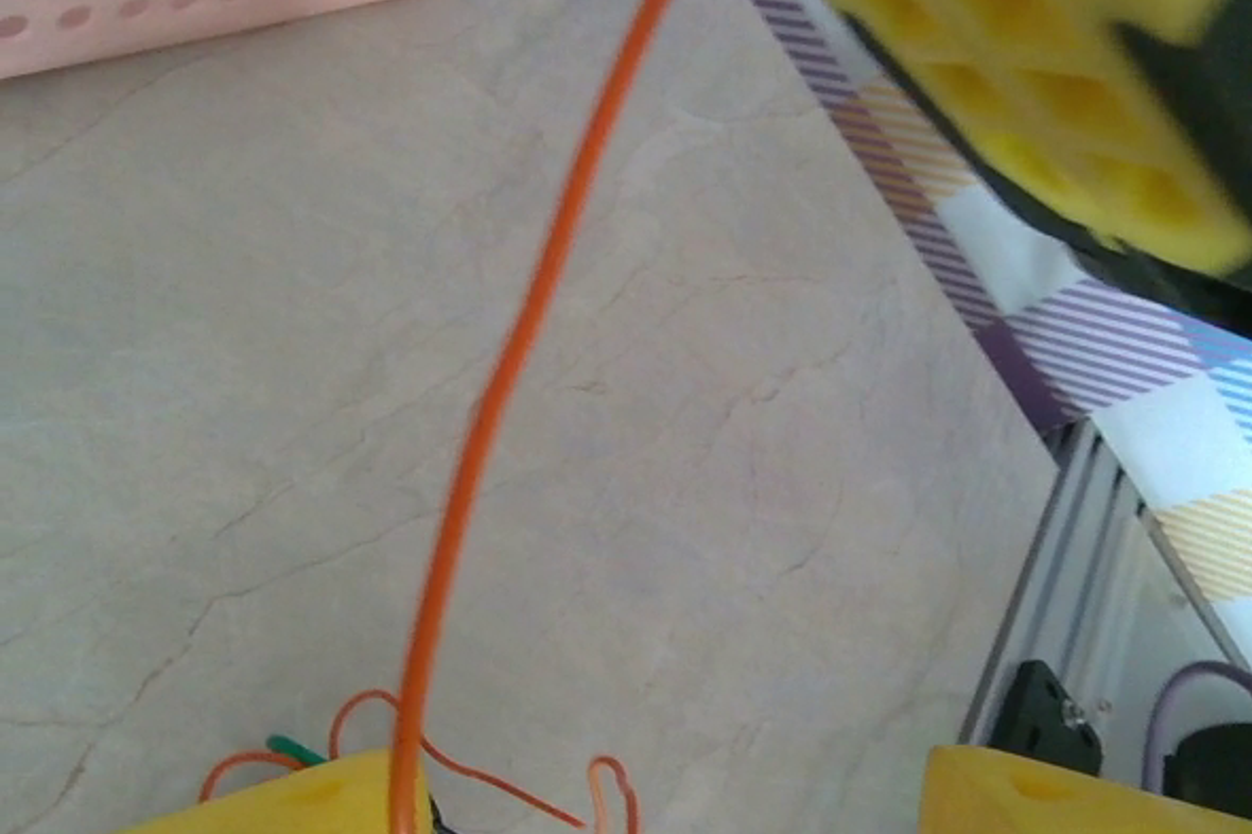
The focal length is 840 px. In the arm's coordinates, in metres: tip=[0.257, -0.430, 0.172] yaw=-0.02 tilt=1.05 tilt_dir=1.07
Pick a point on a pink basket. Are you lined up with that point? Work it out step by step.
Pink basket: at (68, 15)
Spot straight below the gripper: (285, 826)
Error right in the image ≈ -0.090 m
Error up in the image ≈ 0.177 m
Image right, in the arm's axes = (cos(yaw), sin(yaw)) = (cos(-0.02), sin(-0.02)) = (1.000, -0.020)
Image up, in the arm's axes = (-sin(yaw), cos(yaw)) = (0.020, 1.000)
Move = error right · image right + error up · image up = -0.090 · (1.000, -0.020) + 0.177 · (0.020, 1.000) = (-0.086, 0.179) m
Target = tip + move = (0.257, -0.430) + (-0.086, 0.179) = (0.171, -0.251) m
Length of the move = √((-0.086)² + 0.179²) = 0.199 m
Lined up (within 0.02 m)? 0.199 ≥ 0.02, so no
